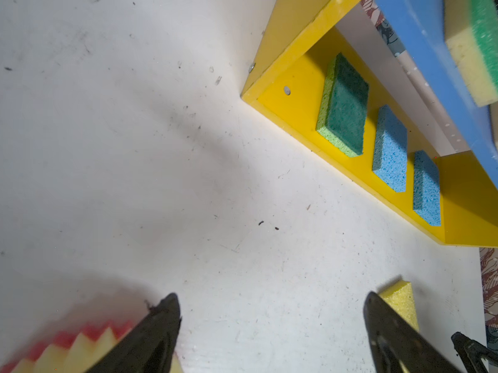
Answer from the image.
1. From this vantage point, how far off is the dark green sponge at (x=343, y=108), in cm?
About 26.3 centimetres.
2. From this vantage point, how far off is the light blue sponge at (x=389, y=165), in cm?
About 32.1 centimetres.
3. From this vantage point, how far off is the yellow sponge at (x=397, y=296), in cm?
About 29.8 centimetres.
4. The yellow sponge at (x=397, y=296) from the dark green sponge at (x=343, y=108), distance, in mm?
Best guess: 257 millimetres.
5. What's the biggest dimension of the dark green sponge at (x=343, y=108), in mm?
My estimate is 117 millimetres.
